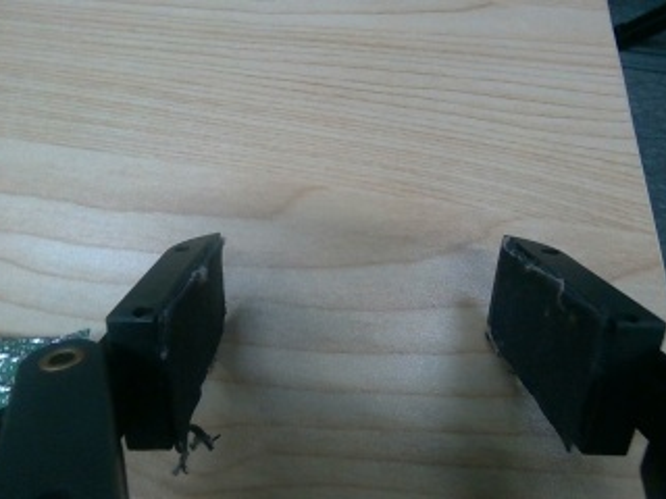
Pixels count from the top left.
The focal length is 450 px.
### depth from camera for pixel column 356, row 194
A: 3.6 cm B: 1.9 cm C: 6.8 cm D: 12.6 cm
D

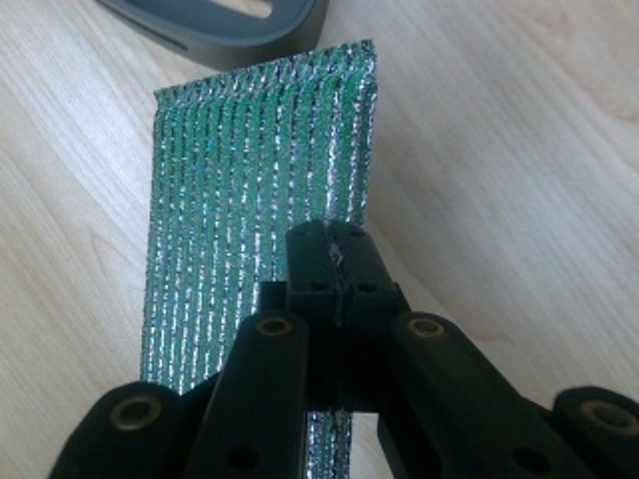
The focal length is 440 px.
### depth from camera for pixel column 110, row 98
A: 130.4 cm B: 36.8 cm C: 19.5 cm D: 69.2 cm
C

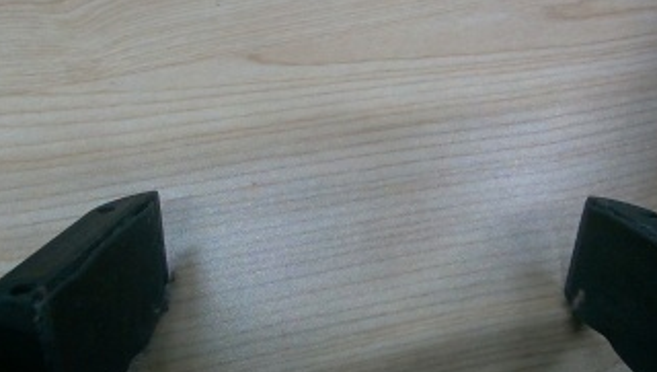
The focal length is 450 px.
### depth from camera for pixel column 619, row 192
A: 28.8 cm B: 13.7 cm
B

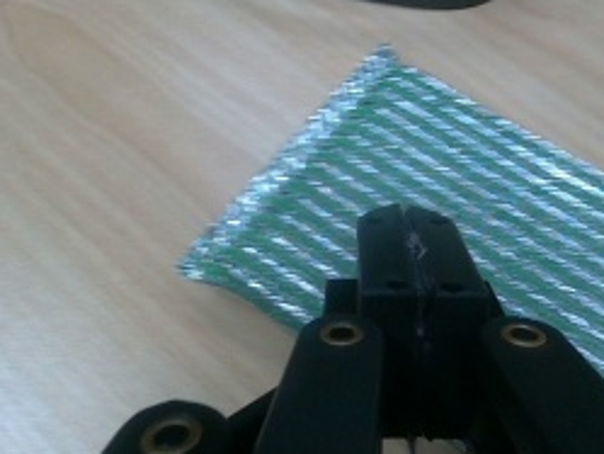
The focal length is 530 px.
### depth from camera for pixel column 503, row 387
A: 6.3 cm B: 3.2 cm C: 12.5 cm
A

